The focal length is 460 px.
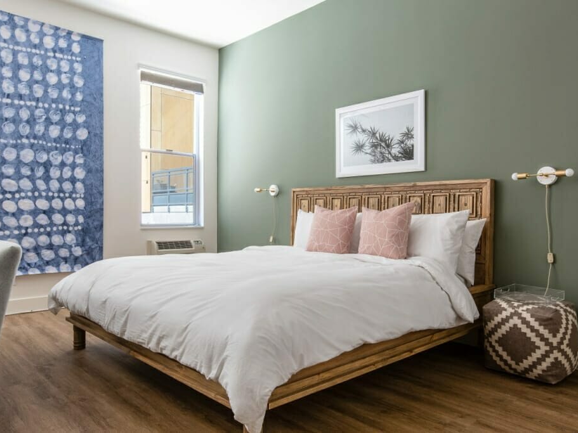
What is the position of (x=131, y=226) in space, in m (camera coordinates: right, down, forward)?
(-1.67, 0.11, 4.98)

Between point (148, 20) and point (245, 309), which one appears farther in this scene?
point (148, 20)

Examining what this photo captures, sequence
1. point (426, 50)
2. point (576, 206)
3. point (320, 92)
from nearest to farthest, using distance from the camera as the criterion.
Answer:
point (576, 206), point (426, 50), point (320, 92)

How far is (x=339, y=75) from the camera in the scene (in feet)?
14.0

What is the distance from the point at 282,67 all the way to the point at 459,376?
3.49 m

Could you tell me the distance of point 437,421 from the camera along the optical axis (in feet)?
6.79

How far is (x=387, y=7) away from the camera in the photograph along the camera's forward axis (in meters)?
3.86

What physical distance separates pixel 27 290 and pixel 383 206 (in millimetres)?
3303

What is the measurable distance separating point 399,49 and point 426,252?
1.75 metres

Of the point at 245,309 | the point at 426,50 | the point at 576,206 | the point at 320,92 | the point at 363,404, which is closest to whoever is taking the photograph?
the point at 245,309

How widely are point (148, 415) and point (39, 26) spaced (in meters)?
3.85

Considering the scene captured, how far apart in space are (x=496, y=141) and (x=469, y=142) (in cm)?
20

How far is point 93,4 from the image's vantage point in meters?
4.53

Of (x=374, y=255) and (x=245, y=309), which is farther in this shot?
(x=374, y=255)

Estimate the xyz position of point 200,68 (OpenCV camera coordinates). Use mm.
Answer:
(-1050, -1751, 5524)

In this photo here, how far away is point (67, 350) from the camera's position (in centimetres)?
314

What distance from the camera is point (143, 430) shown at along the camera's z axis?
2006mm

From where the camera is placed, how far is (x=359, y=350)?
86.3 inches

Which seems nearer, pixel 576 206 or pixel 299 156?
pixel 576 206

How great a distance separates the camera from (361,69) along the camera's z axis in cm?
408

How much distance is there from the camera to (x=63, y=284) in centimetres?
312

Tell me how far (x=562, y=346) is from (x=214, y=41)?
470cm

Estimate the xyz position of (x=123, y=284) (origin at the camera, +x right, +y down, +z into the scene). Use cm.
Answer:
(-91, 38, 258)
